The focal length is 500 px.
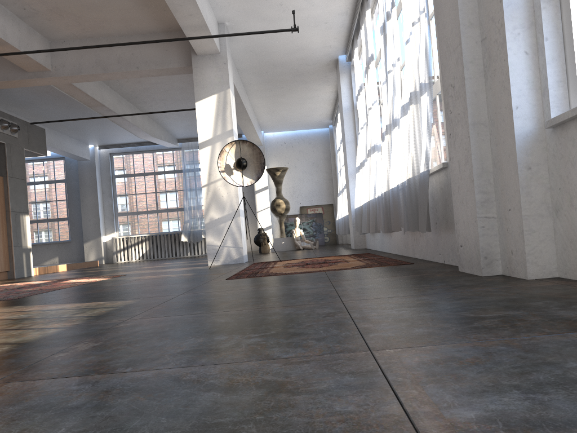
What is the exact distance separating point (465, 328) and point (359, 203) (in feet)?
25.9

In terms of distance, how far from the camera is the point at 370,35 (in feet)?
24.3

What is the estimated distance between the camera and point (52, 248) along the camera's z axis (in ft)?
55.8

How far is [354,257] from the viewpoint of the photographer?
665 centimetres

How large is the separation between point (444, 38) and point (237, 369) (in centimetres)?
300

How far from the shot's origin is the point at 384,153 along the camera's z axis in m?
6.46

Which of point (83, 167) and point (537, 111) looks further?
point (83, 167)

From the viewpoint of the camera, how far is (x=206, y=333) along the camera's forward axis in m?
1.96

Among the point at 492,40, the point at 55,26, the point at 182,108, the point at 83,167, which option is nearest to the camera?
the point at 492,40

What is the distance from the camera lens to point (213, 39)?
25.1ft

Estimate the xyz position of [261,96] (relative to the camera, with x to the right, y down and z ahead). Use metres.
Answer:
(-1.21, -3.31, 12.59)

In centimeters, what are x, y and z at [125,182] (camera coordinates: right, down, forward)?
(-628, -152, 1704)

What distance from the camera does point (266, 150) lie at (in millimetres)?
17140

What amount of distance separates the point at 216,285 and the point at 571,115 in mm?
2886

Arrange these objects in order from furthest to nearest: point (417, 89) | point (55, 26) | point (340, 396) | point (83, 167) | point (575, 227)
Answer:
point (83, 167), point (55, 26), point (417, 89), point (575, 227), point (340, 396)

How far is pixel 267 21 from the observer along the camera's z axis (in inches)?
328

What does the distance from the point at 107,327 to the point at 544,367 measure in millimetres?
1916

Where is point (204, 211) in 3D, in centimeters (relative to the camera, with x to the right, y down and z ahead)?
(-172, -27, 818)

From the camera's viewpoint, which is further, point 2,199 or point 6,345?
point 2,199

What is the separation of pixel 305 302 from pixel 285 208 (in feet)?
37.0

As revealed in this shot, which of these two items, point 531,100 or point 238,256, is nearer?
point 531,100

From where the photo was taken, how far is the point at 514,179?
2.88 metres

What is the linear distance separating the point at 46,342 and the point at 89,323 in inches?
17.6
